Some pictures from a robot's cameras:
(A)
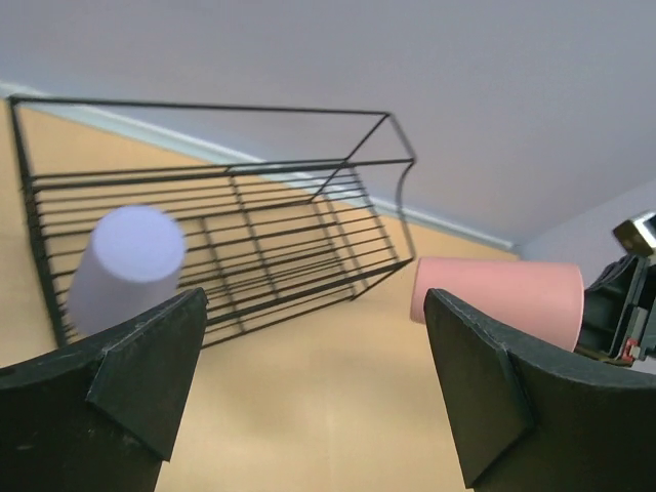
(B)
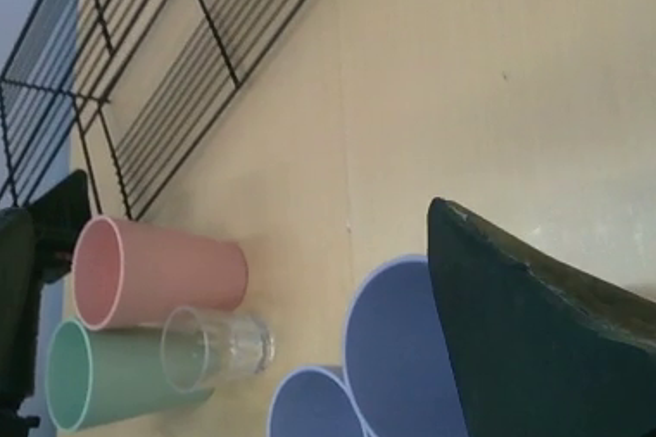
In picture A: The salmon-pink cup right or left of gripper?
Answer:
right
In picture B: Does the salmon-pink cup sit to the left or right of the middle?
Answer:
left
